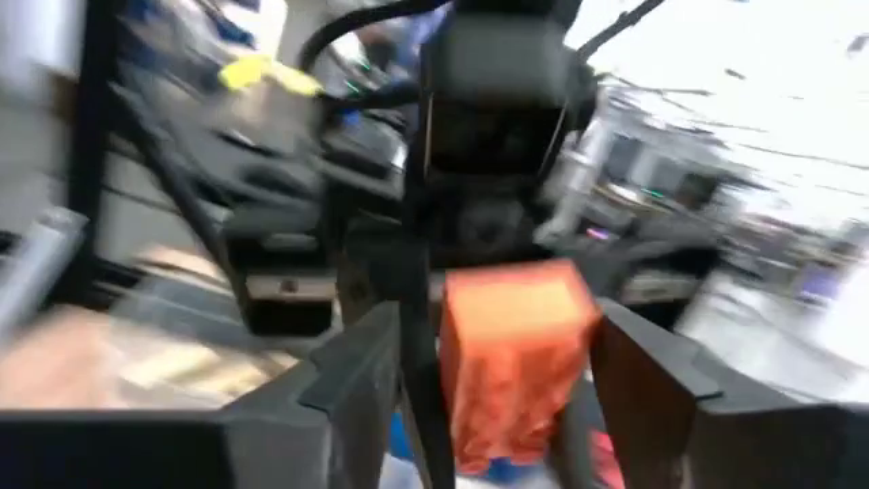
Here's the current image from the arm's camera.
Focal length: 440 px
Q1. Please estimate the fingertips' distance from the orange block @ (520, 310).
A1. About 1.2 cm

